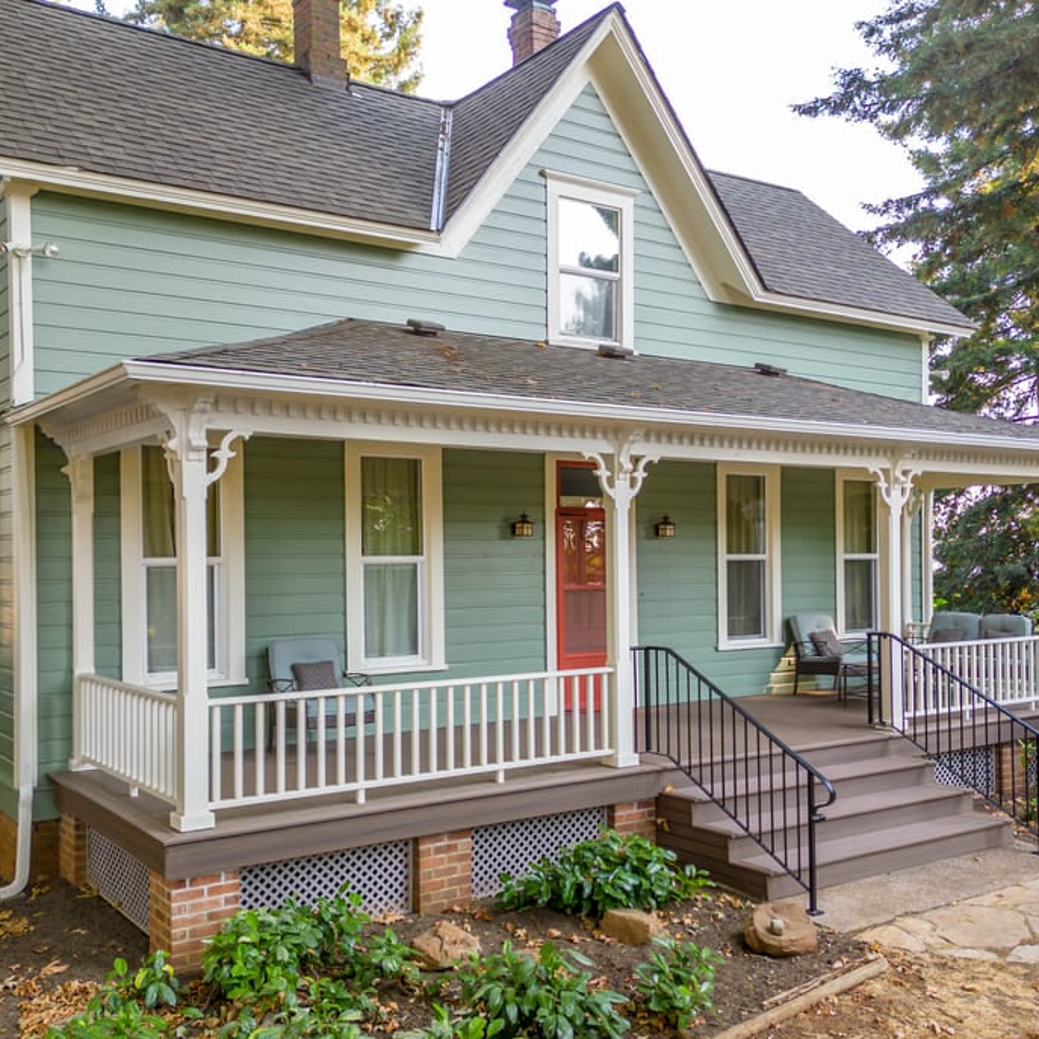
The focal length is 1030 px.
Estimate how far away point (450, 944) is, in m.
5.48
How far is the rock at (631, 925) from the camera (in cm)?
588.3
